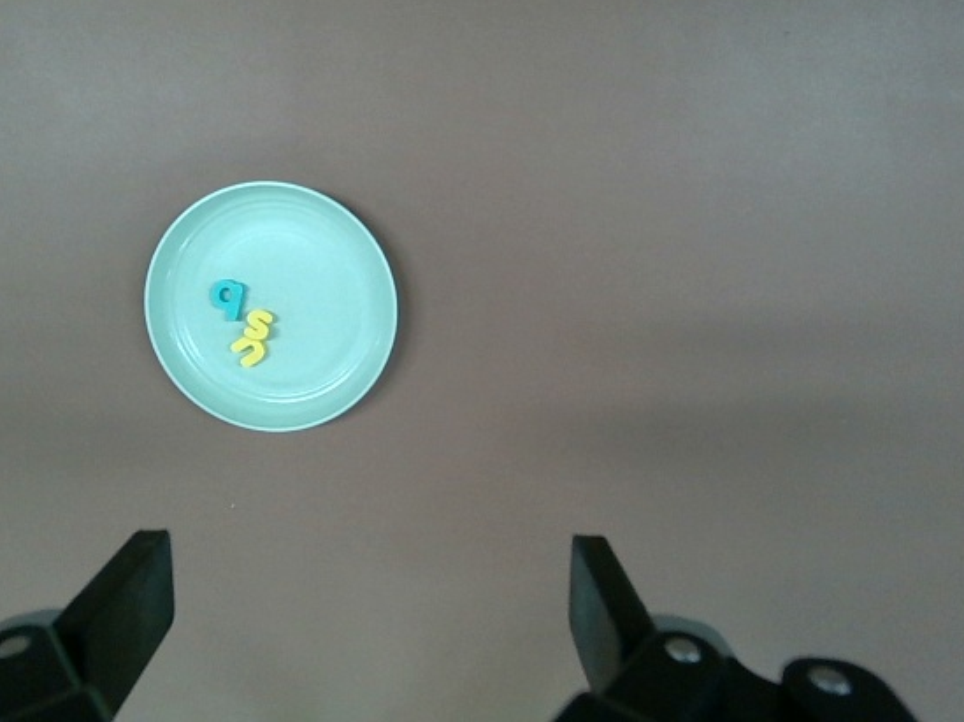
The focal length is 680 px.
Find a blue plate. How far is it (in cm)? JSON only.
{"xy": [309, 266], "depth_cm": 54.3}
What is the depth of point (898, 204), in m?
0.528
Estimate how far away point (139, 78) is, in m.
0.527
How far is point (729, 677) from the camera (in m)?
0.101
